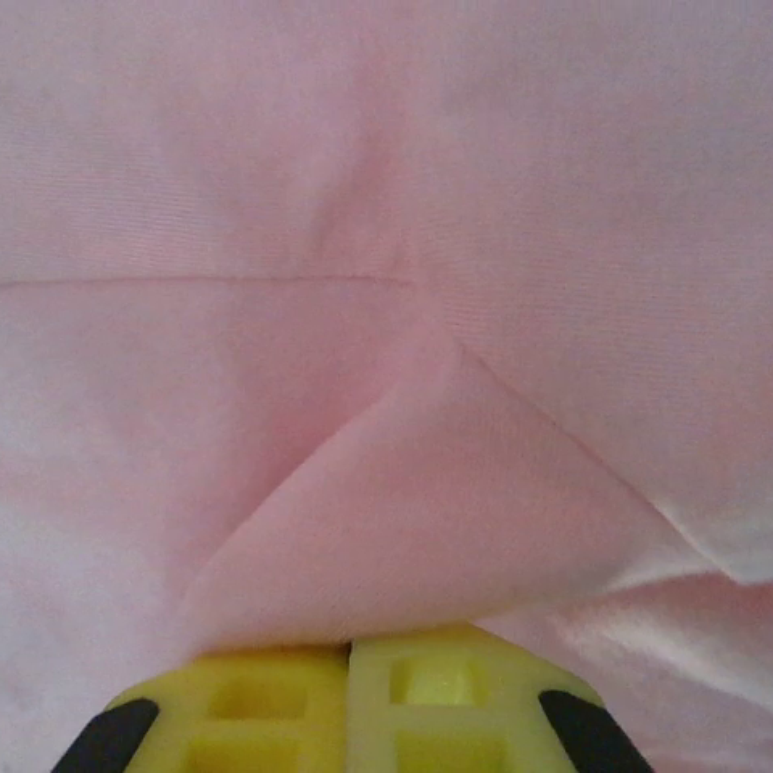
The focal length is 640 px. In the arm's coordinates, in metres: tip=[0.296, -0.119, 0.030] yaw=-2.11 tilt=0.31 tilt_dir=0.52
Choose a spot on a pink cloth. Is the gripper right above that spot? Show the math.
Pink cloth: at (264, 321)
Spot straight below the gripper: (382, 548)
Error right in the image ≈ -0.020 m
Error up in the image ≈ 0.041 m
Image right, in the arm's axes = (cos(yaw), sin(yaw)) = (cos(-2.11), sin(-2.11)) = (-0.513, -0.858)
Image up, in the arm's axes = (-sin(yaw), cos(yaw)) = (0.858, -0.513)
Move = error right × image right + error up × image up = -0.020 × (-0.513, -0.858) + 0.041 × (0.858, -0.513) = (0.045, -0.004) m
Goal = tip + move = (0.296, -0.119) + (0.045, -0.004) = (0.341, -0.123) m
Length of the move = √(0.045² + (-0.004)²) = 0.045 m
Lined up (within 0.02 m)? 0.045 ≥ 0.02, so no
